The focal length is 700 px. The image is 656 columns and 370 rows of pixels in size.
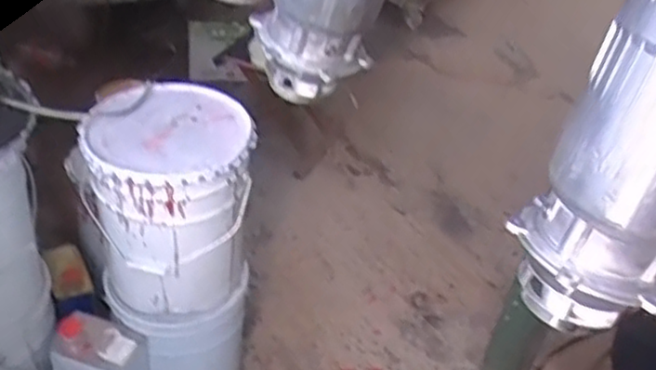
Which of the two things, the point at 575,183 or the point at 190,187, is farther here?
the point at 190,187

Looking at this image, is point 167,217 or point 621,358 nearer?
point 167,217

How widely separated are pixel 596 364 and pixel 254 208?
42.23 inches

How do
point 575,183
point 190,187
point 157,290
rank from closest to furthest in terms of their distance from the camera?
point 575,183, point 190,187, point 157,290

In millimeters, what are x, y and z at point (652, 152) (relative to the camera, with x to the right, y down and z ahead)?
(235, -23, 506)

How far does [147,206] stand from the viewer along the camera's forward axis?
1.173m

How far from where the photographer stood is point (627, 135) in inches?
20.17

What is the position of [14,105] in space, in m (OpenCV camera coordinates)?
(-0.538, -0.136, 1.197)

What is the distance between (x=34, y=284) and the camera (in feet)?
4.388

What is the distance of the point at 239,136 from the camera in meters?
1.238

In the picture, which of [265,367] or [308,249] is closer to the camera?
[265,367]

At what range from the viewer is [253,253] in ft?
6.803

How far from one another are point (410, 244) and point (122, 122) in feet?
3.591

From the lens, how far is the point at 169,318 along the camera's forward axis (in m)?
1.355

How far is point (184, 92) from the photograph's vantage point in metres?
1.335

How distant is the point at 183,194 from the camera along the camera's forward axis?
3.785 feet

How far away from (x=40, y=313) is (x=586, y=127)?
116.0 centimetres

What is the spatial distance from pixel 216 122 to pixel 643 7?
89.4 cm

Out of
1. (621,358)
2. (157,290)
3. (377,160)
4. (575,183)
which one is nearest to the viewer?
(575,183)

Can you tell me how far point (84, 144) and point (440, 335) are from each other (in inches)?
42.94

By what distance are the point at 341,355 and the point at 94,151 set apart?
885 millimetres

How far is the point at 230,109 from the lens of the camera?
129.1 centimetres

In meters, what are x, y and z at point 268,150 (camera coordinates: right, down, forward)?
(-0.199, -0.116, 2.315)
